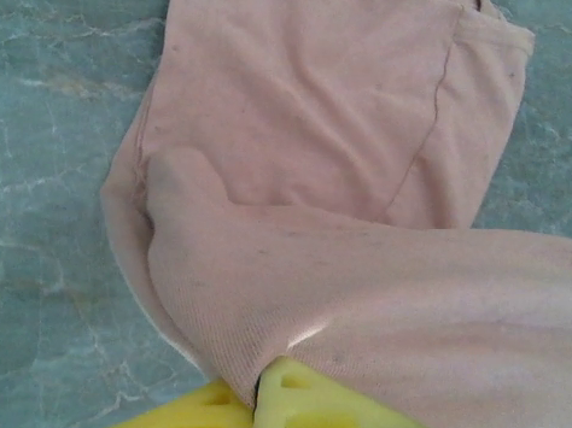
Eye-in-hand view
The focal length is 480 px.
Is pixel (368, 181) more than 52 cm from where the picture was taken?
No.
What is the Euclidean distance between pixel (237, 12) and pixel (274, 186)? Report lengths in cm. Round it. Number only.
10
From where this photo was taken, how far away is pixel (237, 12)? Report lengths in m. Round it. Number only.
0.27
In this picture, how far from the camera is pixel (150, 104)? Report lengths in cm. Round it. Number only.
25
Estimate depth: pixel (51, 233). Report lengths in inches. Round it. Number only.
9
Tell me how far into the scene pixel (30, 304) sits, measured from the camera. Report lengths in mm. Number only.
222
